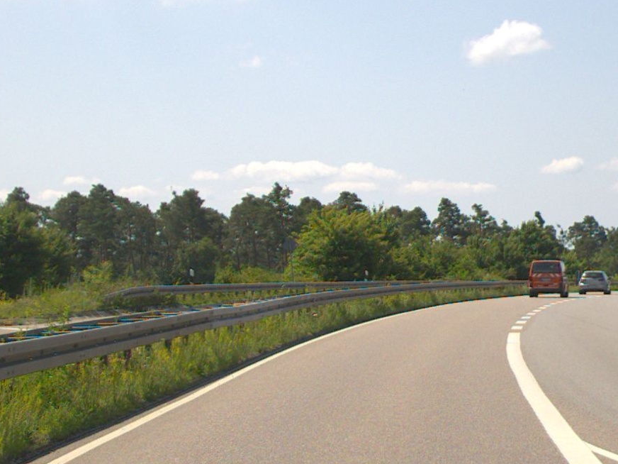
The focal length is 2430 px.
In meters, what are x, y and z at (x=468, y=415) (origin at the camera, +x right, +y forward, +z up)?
(1.60, 24.19, -1.82)

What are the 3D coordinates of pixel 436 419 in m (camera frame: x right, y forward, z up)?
(1.23, 23.54, -1.81)

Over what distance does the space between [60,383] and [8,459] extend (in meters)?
4.80

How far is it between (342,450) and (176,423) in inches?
136

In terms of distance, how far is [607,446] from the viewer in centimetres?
1996

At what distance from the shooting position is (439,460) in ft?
61.1

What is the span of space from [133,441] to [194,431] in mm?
1227

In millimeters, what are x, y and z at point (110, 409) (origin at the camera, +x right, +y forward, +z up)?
(-1886, 23102, -1676)

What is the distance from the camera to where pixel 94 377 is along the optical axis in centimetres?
2332

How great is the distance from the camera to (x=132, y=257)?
226 ft

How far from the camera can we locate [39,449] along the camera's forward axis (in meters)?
19.0

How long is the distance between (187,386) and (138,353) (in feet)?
2.25

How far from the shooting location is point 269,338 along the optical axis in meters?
41.1

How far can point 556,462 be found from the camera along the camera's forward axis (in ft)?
61.0

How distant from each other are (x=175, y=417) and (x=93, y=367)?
0.95m

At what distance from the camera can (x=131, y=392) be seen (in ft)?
82.3

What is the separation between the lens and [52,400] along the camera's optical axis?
21.2m

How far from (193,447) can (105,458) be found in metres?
1.14
